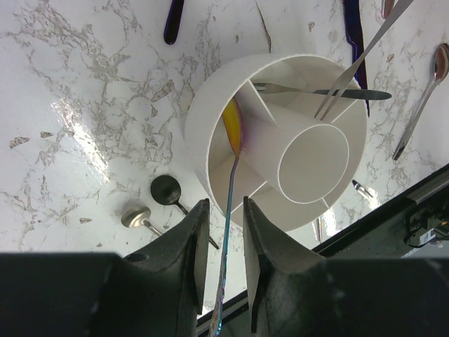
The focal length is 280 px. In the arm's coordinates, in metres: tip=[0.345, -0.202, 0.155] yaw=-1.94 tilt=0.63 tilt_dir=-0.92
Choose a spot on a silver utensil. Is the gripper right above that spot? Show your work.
Silver utensil: pixel (436, 73)
Going straight down, the gripper lands at: (198, 169)
Offset right in the picture ≈ 0.359 m
Offset up in the picture ≈ 0.063 m
Picture right, in the arm's axes = (cos(yaw), sin(yaw)) = (cos(-1.94), sin(-1.94)) = (-0.361, -0.933)
Picture up, in the arm's axes = (-sin(yaw), cos(yaw)) = (0.933, -0.361)
Move = offset right × picture right + offset up × picture up = 0.359 × (-0.361, -0.933) + 0.063 × (0.933, -0.361) = (-0.071, -0.358) m
New position = tip + move = (0.345, -0.202) + (-0.071, -0.358) = (0.274, -0.560) m
Distance to move = √((-0.071)² + (-0.358)²) = 0.365 m
Lined up (within 0.02 m)? 0.365 ≥ 0.02, so no
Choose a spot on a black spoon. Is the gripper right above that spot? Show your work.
Black spoon: pixel (165, 187)
Going straight down, the gripper lands at: (198, 169)
Offset right in the picture ≈ -0.014 m
Offset up in the picture ≈ -0.047 m
Picture right, in the arm's axes = (cos(yaw), sin(yaw)) = (cos(-1.94), sin(-1.94)) = (-0.361, -0.933)
Picture up, in the arm's axes = (-sin(yaw), cos(yaw)) = (0.933, -0.361)
Move = offset right × picture right + offset up × picture up = -0.014 × (-0.361, -0.933) + (-0.047) × (0.933, -0.361) = (-0.039, 0.030) m
New position = tip + move = (0.345, -0.202) + (-0.039, 0.030) = (0.306, -0.172) m
Distance to move = √((-0.039)² + 0.030²) = 0.049 m
Lined up (within 0.02 m)? 0.049 ≥ 0.02, so no
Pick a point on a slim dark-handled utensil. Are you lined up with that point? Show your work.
Slim dark-handled utensil: pixel (173, 19)
Going straight down, the gripper lands at: (198, 169)
Offset right in the picture ≈ 0.004 m
Offset up in the picture ≈ 0.109 m
Picture right, in the arm's axes = (cos(yaw), sin(yaw)) = (cos(-1.94), sin(-1.94)) = (-0.361, -0.933)
Picture up, in the arm's axes = (-sin(yaw), cos(yaw)) = (0.933, -0.361)
Move = offset right × picture right + offset up × picture up = 0.004 × (-0.361, -0.933) + 0.109 × (0.933, -0.361) = (0.100, -0.043) m
New position = tip + move = (0.345, -0.202) + (0.100, -0.043) = (0.445, -0.245) m
Distance to move = √(0.100² + (-0.043)²) = 0.109 m
Lined up (within 0.02 m)? 0.109 ≥ 0.02, so no
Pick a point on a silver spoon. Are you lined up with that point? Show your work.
Silver spoon: pixel (136, 217)
Going straight down, the gripper lands at: (198, 169)
Offset right in the picture ≈ -0.046 m
Offset up in the picture ≈ -0.072 m
Picture right, in the arm's axes = (cos(yaw), sin(yaw)) = (cos(-1.94), sin(-1.94)) = (-0.361, -0.933)
Picture up, in the arm's axes = (-sin(yaw), cos(yaw)) = (0.933, -0.361)
Move = offset right × picture right + offset up × picture up = -0.046 × (-0.361, -0.933) + (-0.072) × (0.933, -0.361) = (-0.051, 0.069) m
New position = tip + move = (0.345, -0.202) + (-0.051, 0.069) = (0.294, -0.133) m
Distance to move = √((-0.051)² + 0.069²) = 0.086 m
Lined up (within 0.02 m)? 0.086 ≥ 0.02, so no
